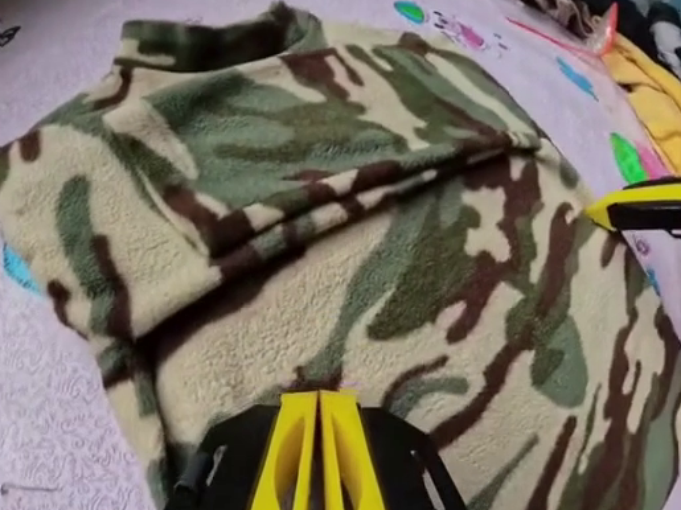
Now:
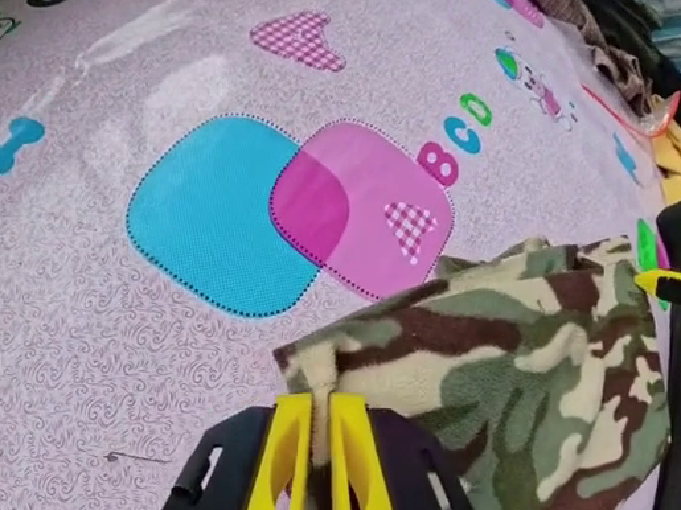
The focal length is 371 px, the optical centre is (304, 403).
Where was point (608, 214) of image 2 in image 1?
[572, 132]
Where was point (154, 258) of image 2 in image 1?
[28, 283]
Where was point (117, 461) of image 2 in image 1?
[11, 497]
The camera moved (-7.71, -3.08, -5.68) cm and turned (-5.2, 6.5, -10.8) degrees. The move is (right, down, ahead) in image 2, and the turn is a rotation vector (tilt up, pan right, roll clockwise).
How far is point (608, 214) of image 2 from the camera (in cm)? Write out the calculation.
Same point in image 1: (572, 132)
Lens distortion: too large to triangulate
Depth ≈ 37.7 cm
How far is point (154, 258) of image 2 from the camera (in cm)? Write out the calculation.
Same point in image 1: (28, 283)
Lens distortion: too large to triangulate
Depth ≈ 21.6 cm
